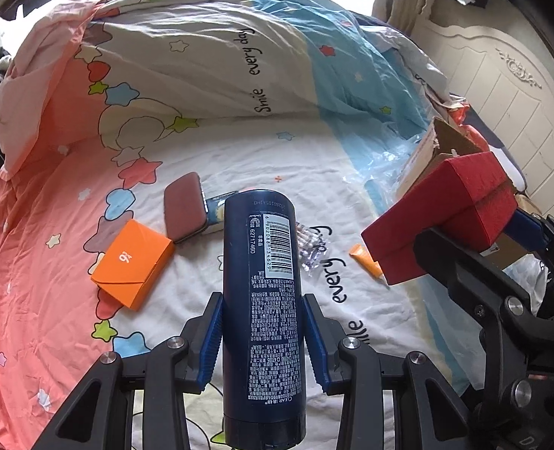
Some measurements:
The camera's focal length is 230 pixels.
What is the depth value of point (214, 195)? About 33.8 cm
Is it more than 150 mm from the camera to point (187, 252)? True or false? True
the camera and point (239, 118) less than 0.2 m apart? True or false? False
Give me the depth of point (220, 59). About 33.9 cm
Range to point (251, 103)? About 42.1 cm
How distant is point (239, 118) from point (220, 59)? About 14.2 cm
